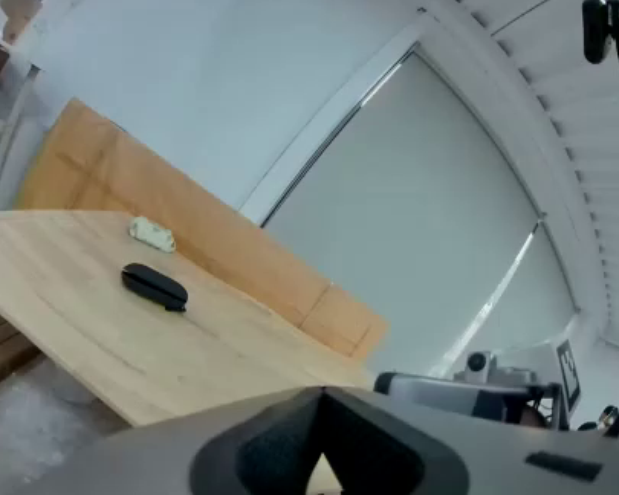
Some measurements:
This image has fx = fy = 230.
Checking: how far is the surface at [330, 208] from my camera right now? 1.22 meters
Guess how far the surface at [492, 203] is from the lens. 1.39 meters
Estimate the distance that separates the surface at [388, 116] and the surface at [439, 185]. 0.52 meters
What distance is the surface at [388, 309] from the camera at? 1.29 meters
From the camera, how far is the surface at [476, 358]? 0.17 meters
